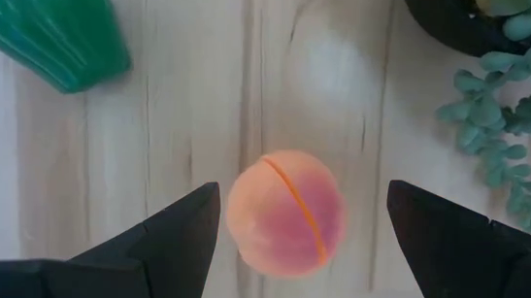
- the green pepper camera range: 116 mm
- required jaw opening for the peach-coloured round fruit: 48 mm
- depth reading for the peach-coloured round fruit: 122 mm
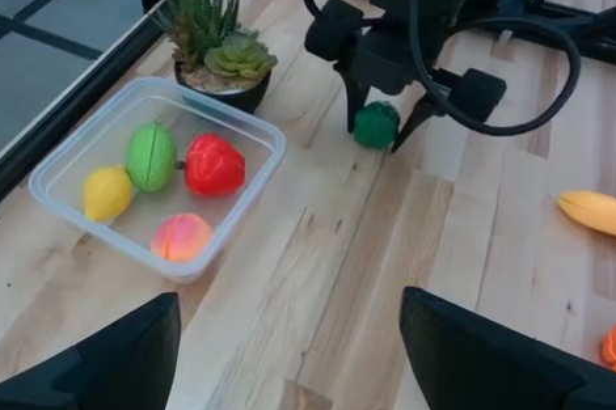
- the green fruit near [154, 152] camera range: 396 mm
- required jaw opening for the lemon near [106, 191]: 41 mm
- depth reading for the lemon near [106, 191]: 380 mm
